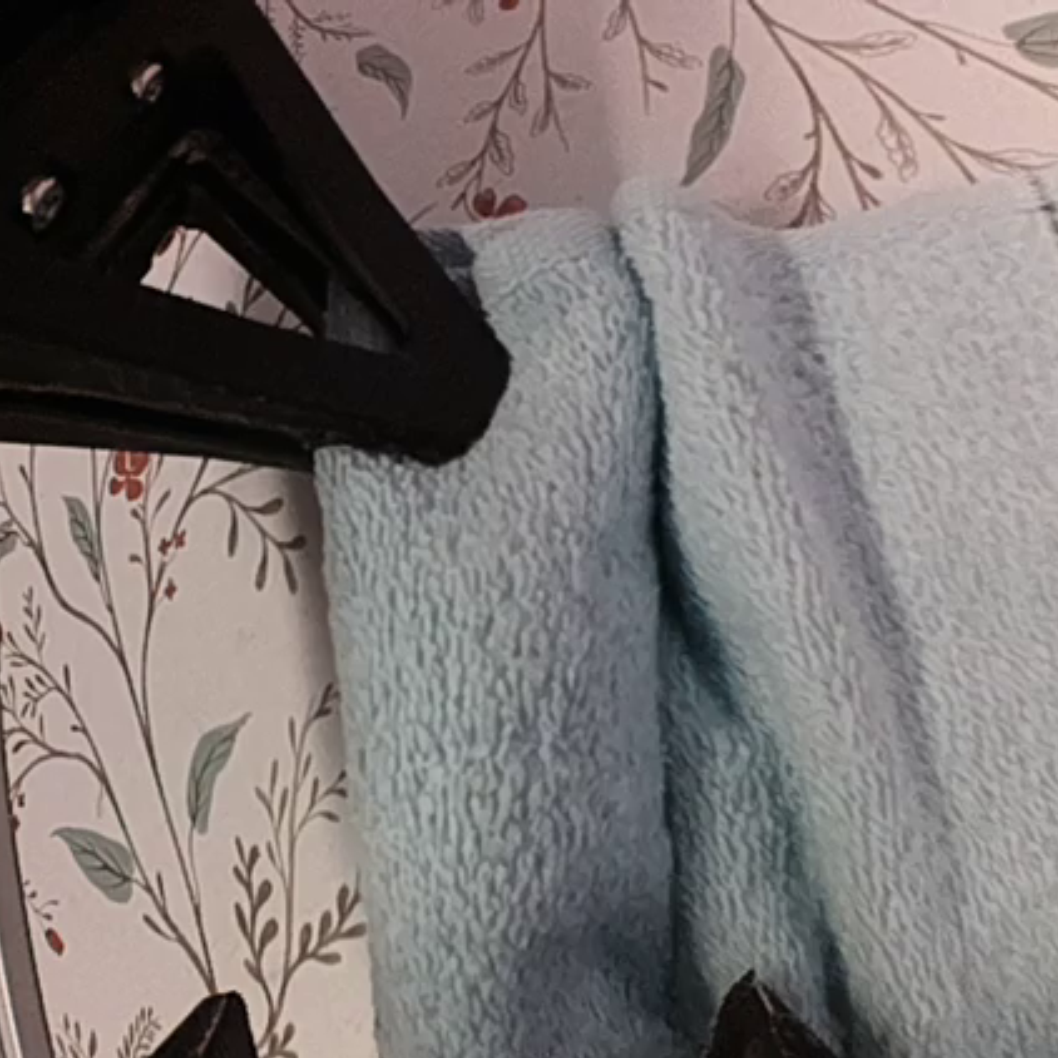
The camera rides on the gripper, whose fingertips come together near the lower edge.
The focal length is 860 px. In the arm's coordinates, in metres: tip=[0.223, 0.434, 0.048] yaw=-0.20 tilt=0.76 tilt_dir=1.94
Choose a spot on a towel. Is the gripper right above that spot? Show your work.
Towel: pixel (816, 650)
Spot straight below the gripper: (484, 1032)
Gap right in the image ≈ 0.038 m
Gap up in the image ≈ 0.044 m
Image right, in the arm's axes = (cos(yaw), sin(yaw)) = (cos(-0.20), sin(-0.20)) = (0.980, -0.199)
Image up, in the arm's axes = (-sin(yaw), cos(yaw)) = (0.199, 0.980)
Move = gap right * image right + gap up * image up = 0.038 * (0.980, -0.199) + 0.044 * (0.199, 0.980) = (0.046, 0.036) m
Target = tip + move = (0.223, 0.434) + (0.046, 0.036) = (0.269, 0.470) m
Distance to move = sqrt(0.046^2 + 0.036^2) = 0.058 m
Lined up (within 0.02 m)? 0.058 >= 0.02, so no
